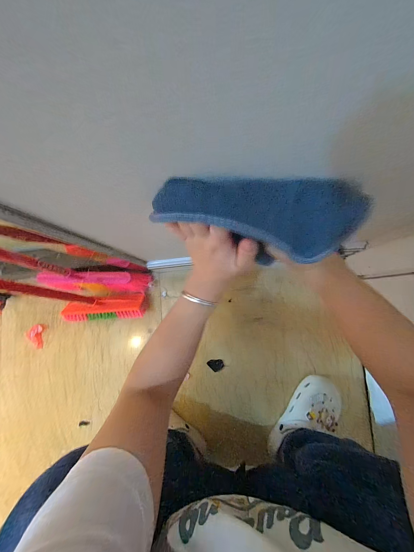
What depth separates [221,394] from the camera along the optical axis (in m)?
0.58

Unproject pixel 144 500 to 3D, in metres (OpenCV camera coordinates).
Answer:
(-0.060, 0.213, 0.192)

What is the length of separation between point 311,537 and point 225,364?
16.65 inches

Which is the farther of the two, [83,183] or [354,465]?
[83,183]

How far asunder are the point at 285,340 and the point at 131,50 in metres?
0.83

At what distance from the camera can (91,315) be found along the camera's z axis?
59.8 centimetres

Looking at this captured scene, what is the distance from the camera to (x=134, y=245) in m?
0.75

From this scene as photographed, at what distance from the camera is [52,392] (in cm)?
64.9

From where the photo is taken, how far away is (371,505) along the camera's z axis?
280 mm

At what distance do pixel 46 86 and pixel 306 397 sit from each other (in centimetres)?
90.5

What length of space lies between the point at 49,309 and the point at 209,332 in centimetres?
53.2

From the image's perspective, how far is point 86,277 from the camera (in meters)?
0.55

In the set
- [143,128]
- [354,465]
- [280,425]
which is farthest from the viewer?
[143,128]

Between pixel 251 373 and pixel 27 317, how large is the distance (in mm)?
747

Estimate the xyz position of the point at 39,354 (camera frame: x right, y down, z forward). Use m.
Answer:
(-0.545, 0.257, 0.658)

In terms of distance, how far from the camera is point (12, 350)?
66.3 centimetres

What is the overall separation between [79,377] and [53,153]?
633 mm

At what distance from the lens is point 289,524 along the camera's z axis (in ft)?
0.61

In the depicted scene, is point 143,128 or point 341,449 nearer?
point 341,449

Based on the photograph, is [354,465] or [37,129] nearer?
[354,465]

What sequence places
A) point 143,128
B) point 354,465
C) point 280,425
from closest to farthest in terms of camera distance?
point 354,465 < point 280,425 < point 143,128

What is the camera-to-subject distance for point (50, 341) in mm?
658

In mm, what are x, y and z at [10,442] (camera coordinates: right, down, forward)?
(-628, 533, 648)
